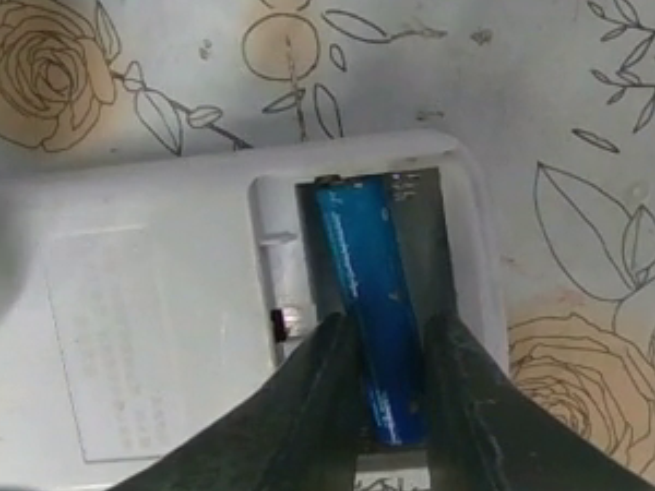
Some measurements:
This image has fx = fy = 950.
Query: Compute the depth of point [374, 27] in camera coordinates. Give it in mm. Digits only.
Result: 149
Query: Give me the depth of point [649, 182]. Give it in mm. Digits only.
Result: 146
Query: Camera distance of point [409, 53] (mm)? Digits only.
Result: 149
